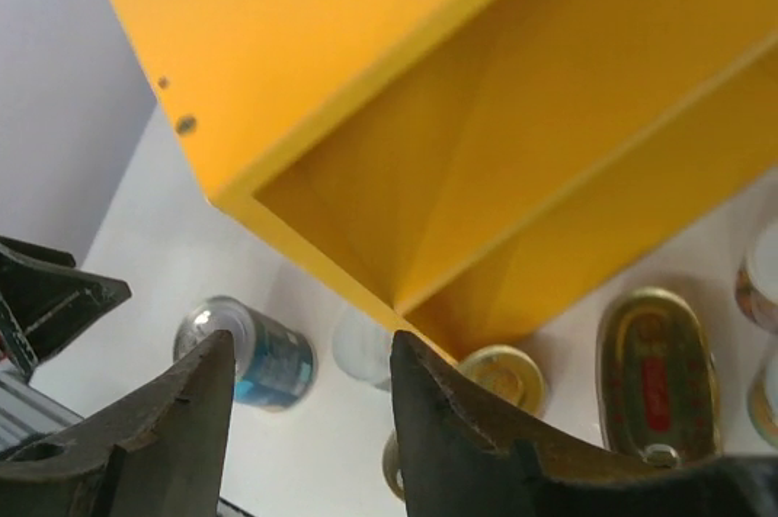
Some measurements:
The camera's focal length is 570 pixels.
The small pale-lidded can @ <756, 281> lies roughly 33.8 centimeters from the fingertips.
